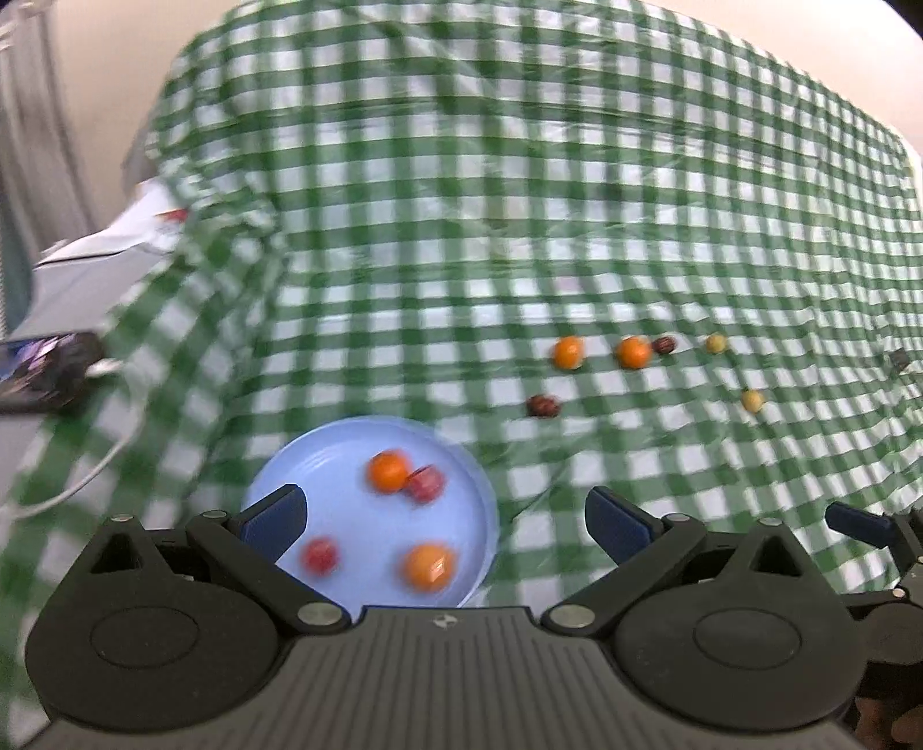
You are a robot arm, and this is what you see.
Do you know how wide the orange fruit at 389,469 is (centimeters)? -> 3.5 cm
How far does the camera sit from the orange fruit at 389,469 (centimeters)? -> 34.3 cm
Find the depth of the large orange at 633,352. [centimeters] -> 45.7 cm
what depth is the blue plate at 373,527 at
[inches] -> 13.0 in
